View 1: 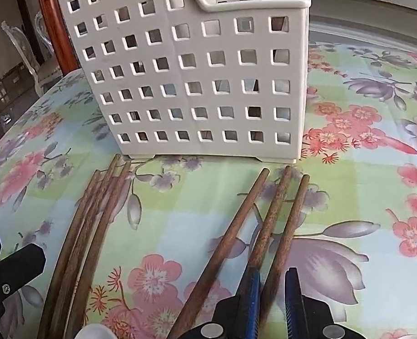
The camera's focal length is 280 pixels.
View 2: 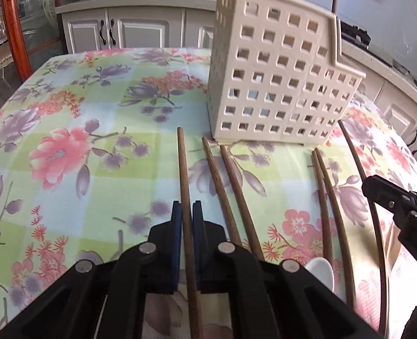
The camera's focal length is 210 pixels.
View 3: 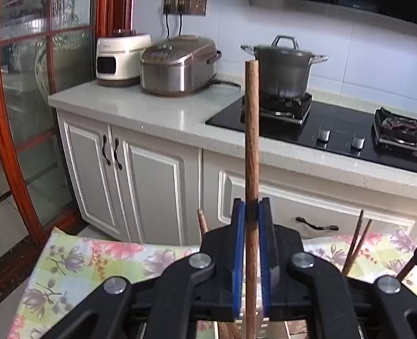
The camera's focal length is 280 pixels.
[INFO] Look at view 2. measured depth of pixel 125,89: 25 centimeters
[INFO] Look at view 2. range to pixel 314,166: 21 centimeters
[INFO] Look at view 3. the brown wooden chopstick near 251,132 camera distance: 12 centimeters
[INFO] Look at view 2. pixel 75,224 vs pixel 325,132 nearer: Pixel 75,224
